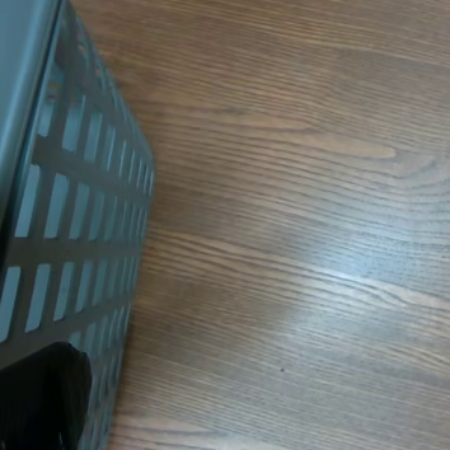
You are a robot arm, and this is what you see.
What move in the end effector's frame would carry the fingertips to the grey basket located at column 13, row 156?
6.9 centimeters to the left, 4.1 centimeters up and 3.2 centimeters forward
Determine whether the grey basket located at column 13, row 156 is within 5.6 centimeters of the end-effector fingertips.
no
